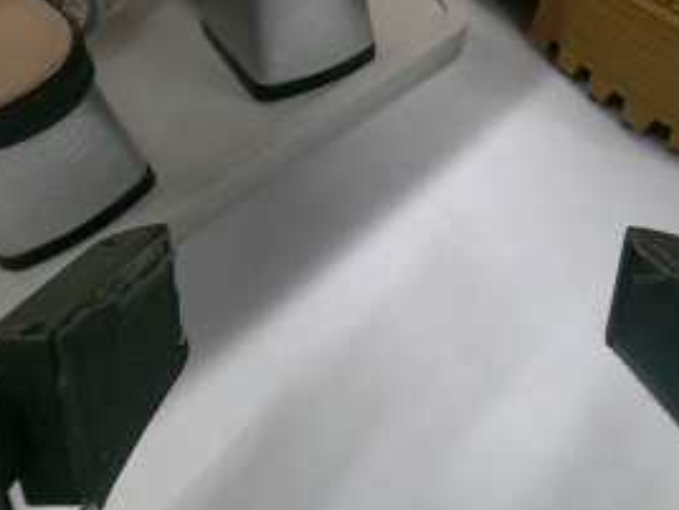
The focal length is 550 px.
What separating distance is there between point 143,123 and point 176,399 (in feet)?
0.32

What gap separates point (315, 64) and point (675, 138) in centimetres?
13.1

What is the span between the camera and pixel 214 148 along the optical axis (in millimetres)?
186

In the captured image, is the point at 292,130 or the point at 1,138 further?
the point at 292,130

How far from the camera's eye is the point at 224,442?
5.69 inches

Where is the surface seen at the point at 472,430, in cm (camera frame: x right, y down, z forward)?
(3.6, 4.8, 14.8)

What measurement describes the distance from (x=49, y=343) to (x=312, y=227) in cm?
12.1

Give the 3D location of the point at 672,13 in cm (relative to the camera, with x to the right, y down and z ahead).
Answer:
(10.8, -7.8, 17.5)

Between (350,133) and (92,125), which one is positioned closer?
(92,125)

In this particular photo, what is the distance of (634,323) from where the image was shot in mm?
86

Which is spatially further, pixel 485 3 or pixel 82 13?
pixel 485 3

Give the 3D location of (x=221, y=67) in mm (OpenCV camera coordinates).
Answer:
(-44, -70, 207)

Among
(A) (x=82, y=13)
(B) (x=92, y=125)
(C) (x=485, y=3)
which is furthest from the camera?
(C) (x=485, y=3)

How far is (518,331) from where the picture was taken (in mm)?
163

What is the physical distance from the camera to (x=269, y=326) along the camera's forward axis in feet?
0.53

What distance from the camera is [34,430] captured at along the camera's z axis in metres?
0.07

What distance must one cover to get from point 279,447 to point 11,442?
0.288 ft

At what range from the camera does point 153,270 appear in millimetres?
85

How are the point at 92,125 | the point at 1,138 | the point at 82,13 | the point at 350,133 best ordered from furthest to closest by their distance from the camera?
the point at 350,133, the point at 82,13, the point at 92,125, the point at 1,138

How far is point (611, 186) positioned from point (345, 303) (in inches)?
4.19

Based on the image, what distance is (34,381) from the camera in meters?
0.06

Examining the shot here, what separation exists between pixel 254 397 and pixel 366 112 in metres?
0.11

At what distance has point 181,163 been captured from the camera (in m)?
0.18
